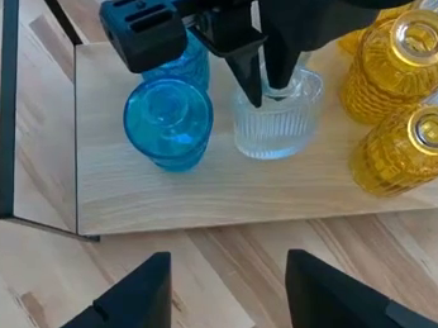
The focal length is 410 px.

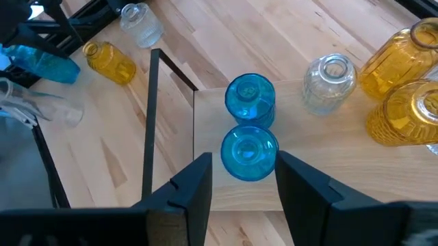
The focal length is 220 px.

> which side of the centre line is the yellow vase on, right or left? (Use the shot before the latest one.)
right
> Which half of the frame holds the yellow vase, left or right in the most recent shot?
left
